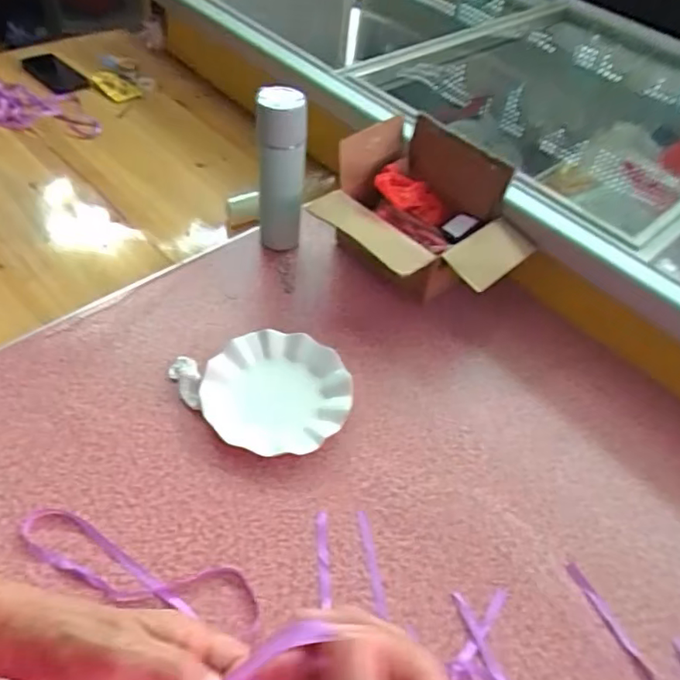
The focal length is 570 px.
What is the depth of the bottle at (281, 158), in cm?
84.8
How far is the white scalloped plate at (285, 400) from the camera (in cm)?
72.0
